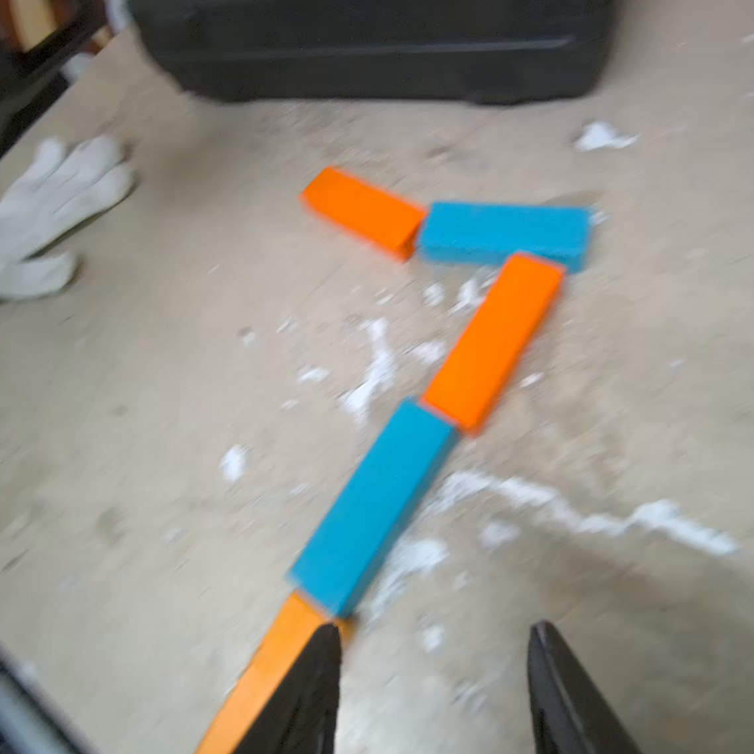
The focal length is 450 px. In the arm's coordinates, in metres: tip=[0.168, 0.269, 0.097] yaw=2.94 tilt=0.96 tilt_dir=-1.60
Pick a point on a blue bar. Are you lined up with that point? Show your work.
Blue bar: at (372, 500)
Going straight down, the gripper lands at: (486, 647)
Error right in the picture: about -0.045 m
Error up in the picture: about 0.052 m
Picture right, in the arm's axes = (cos(yaw), sin(yaw)) = (cos(2.94), sin(2.94)) = (-0.980, 0.200)
Picture up, in the arm's axes = (-sin(yaw), cos(yaw)) = (-0.200, -0.980)
Move = error right * picture right + error up * picture up = -0.045 * (-0.980, 0.200) + 0.052 * (-0.200, -0.980) = (0.034, -0.060) m
Goal = tip + move = (0.168, 0.269) + (0.034, -0.060) = (0.202, 0.209) m
Distance to move = sqrt(0.034^2 + (-0.060)^2) = 0.069 m
Lined up (within 0.02 m)? 0.069 >= 0.02, so no
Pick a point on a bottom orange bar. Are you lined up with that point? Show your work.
Bottom orange bar: at (255, 686)
Going straight down, the gripper lands at: (486, 647)
Error right in the picture: about -0.091 m
Error up in the picture: about -0.015 m
Picture right, in the arm's axes = (cos(yaw), sin(yaw)) = (cos(2.94), sin(2.94)) = (-0.980, 0.200)
Picture up, in the arm's axes = (-sin(yaw), cos(yaw)) = (-0.200, -0.980)
Move = error right * picture right + error up * picture up = -0.091 * (-0.980, 0.200) + (-0.015) * (-0.200, -0.980) = (0.092, -0.004) m
Goal = tip + move = (0.168, 0.269) + (0.092, -0.004) = (0.260, 0.265) m
Distance to move = sqrt(0.092^2 + (-0.004)^2) = 0.092 m
Lined up (within 0.02 m)? 0.092 >= 0.02, so no
